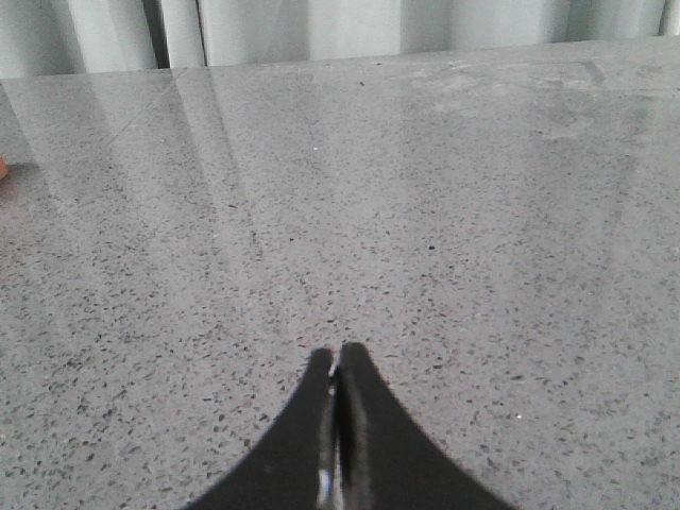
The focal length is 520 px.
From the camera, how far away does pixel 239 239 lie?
287 mm

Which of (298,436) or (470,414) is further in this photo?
(470,414)

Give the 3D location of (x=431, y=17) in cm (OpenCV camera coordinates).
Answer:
(10.9, -25.6, 60.0)

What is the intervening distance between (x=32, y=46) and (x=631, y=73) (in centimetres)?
66.2

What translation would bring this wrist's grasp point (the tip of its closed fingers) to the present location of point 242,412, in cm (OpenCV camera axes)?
(-3.6, 2.9, 7.1)

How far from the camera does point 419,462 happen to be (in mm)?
70

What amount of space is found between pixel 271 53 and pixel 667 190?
0.460 m

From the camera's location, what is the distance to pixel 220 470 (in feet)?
0.553

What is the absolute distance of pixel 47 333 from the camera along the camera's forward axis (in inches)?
9.12

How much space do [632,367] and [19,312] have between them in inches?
10.26

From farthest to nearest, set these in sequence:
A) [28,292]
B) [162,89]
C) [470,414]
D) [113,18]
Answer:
[113,18] → [162,89] → [28,292] → [470,414]

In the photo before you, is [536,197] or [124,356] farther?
[536,197]

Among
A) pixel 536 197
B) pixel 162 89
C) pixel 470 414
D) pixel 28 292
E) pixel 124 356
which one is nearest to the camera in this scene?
pixel 470 414

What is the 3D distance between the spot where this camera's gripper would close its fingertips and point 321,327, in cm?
10.5

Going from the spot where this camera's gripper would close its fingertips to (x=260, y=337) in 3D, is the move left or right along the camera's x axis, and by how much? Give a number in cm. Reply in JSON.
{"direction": "left", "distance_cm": 3.5}

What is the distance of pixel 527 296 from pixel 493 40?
0.474 meters

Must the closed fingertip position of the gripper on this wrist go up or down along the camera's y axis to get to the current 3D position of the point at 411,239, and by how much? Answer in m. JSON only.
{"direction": "up", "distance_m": 0.034}

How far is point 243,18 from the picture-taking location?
0.598 meters

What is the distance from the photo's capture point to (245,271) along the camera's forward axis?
0.261 m

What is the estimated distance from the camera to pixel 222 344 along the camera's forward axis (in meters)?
0.217

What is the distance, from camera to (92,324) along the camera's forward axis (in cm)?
23.4

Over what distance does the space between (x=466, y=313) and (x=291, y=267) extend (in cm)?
8.8

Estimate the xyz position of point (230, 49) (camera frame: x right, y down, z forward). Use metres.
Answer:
(-0.124, -0.226, 0.615)

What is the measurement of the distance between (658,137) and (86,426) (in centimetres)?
37.9

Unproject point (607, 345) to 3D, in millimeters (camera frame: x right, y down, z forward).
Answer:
(103, 39, 202)

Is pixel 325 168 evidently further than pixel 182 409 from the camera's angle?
Yes

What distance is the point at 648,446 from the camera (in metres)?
0.165
